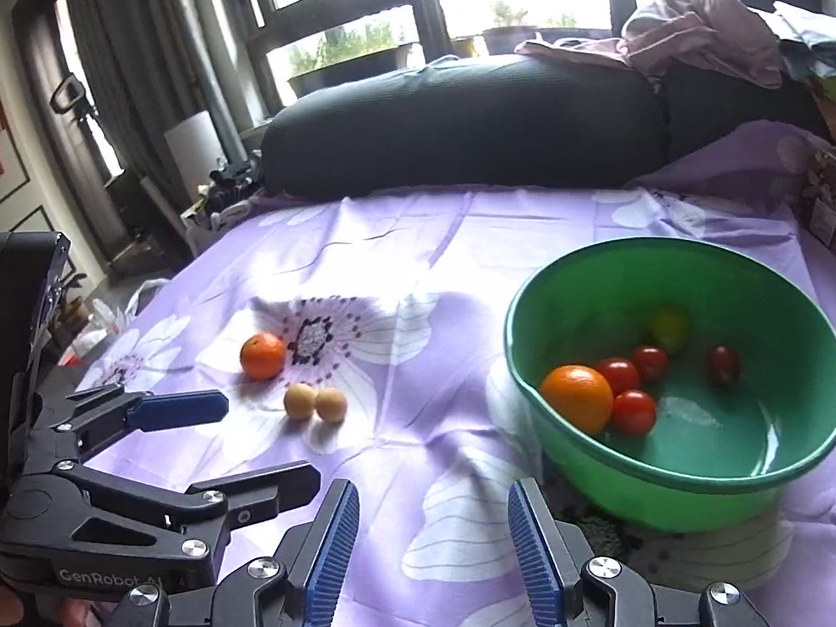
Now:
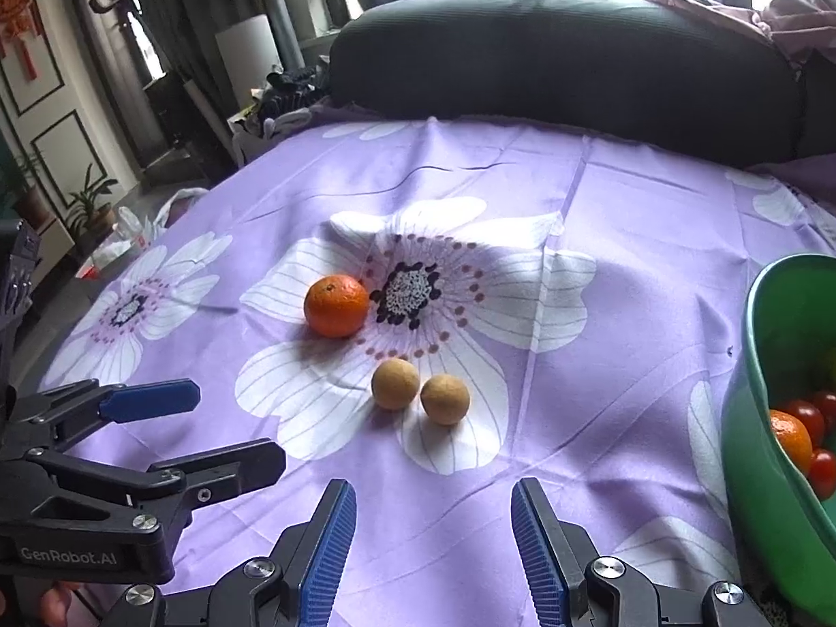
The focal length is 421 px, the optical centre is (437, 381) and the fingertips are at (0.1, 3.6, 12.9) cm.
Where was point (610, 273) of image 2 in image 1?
[449, 299]
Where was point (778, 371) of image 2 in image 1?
[605, 343]
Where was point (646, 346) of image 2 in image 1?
[466, 343]
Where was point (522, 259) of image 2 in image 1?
[386, 301]
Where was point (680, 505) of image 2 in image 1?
[477, 439]
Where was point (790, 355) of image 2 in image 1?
[619, 329]
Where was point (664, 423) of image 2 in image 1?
[471, 390]
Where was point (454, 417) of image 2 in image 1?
[337, 416]
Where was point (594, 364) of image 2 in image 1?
[432, 364]
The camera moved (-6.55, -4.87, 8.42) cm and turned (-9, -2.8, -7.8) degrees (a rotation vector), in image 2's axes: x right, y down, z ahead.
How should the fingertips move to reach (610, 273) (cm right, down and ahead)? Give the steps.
Match in image 1: (449, 299)
Lens distortion: too large to triangulate
Depth by eye ≈ 23.1 cm
Right of the camera ≈ 10.4 cm
Down from the camera ≈ -6.5 cm
From the fingertips = (right, down, depth) − fingertips = (10.4, -6.5, 23.1) − (0.1, 3.6, 12.9) = (10.3, -10.1, 10.2) cm
If I closed now, would that point be between the fingertips? no
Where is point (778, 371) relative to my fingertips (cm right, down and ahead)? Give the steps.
Match in image 1: (605, 343)
Lens distortion: too large to triangulate
Depth by eye ≈ 19.3 cm
Right of the camera ≈ 20.7 cm
Down from the camera ≈ -0.6 cm
From the fingertips = (right, down, depth) − fingertips = (20.7, -0.6, 19.3) − (0.1, 3.6, 12.9) = (20.6, -4.2, 6.4) cm
If I closed now, would that point be between the fingertips? no
